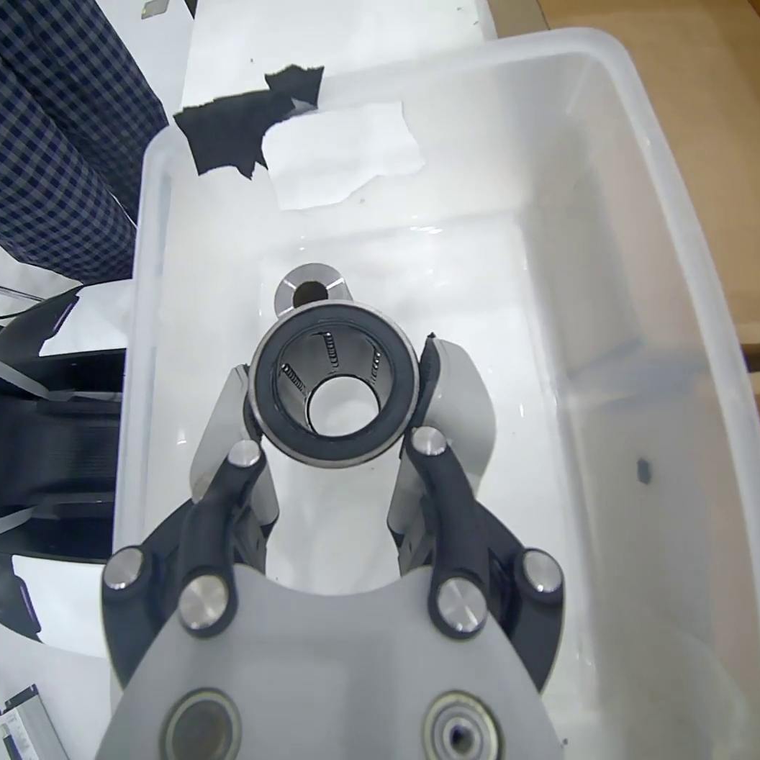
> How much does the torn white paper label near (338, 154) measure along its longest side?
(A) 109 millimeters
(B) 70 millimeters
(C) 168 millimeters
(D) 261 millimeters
B
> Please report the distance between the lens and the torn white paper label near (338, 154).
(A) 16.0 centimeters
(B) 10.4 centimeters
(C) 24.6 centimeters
A
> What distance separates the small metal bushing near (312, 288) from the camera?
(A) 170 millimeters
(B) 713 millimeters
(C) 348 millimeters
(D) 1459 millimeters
A
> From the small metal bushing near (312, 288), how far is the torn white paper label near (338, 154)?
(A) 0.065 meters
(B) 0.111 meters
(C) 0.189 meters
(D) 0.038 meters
A
